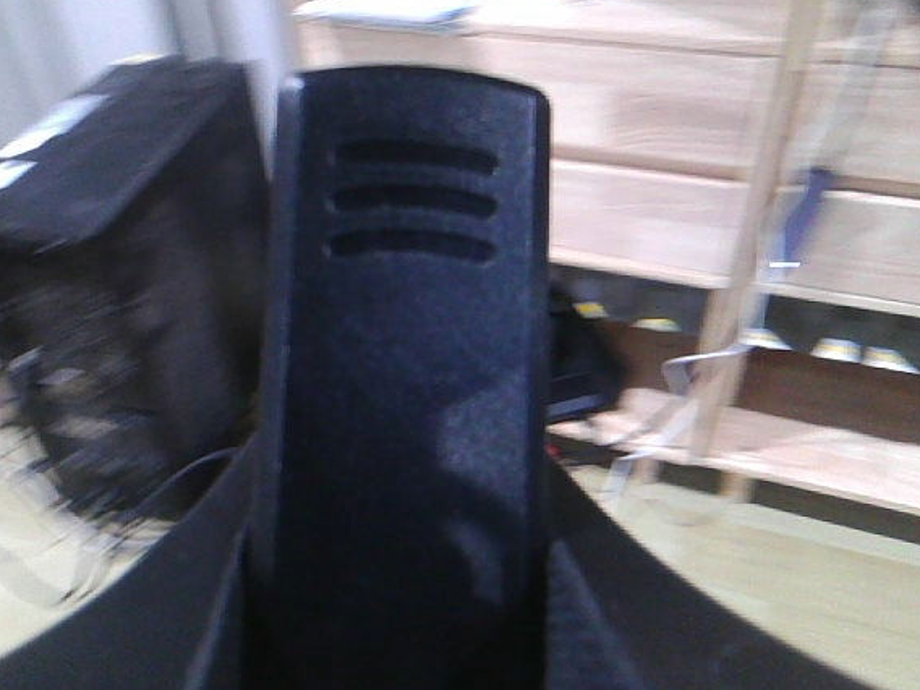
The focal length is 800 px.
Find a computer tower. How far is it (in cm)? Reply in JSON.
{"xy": [106, 243], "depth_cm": 99.0}
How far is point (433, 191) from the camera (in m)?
0.099
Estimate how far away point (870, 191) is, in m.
0.933
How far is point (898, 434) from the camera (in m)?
1.230
